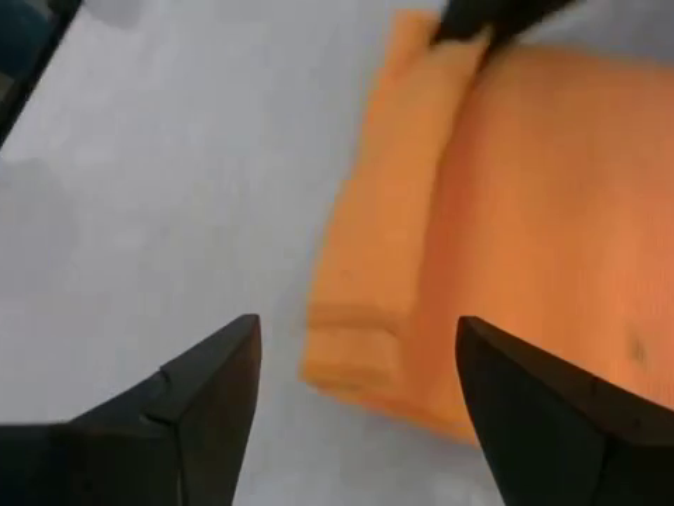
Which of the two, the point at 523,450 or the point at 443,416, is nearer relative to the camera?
the point at 523,450

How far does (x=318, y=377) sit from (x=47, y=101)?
0.183 m

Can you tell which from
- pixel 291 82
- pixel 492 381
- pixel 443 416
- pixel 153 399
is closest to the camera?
pixel 153 399

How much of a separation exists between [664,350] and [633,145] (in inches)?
3.12

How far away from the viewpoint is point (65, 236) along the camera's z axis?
191 millimetres

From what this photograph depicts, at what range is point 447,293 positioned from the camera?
0.170 m

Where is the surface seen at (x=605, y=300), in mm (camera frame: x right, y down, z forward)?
(98, 17, 169)

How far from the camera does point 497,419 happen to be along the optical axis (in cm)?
8.7

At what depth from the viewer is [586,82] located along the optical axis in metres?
0.190

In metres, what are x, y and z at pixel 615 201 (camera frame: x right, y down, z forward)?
(0.107, -0.020, 0.178)

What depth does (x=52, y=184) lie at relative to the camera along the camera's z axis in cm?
19.7

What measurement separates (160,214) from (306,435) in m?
0.108

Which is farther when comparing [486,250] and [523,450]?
[486,250]

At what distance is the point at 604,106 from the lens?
18.7 centimetres

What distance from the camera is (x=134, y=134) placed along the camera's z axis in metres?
0.201

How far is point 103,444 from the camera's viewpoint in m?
0.041

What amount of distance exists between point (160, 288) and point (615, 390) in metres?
0.159

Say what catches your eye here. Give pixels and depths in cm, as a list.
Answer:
- cloth (351, 380): 14.3 cm
